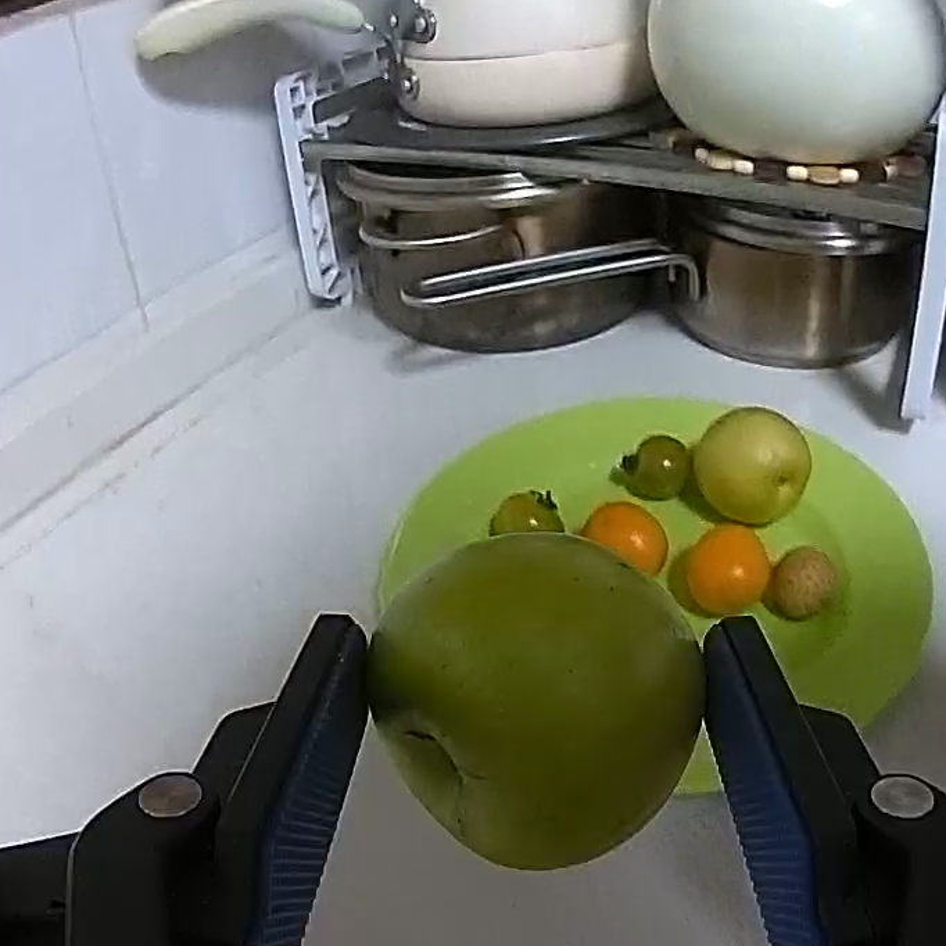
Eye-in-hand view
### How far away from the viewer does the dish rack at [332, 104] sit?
52.0 cm

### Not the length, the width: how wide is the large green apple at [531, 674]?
4.4 cm

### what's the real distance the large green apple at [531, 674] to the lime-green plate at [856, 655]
23.1 cm

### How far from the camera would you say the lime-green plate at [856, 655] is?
29.1 cm

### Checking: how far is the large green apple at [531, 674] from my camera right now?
10.2 cm

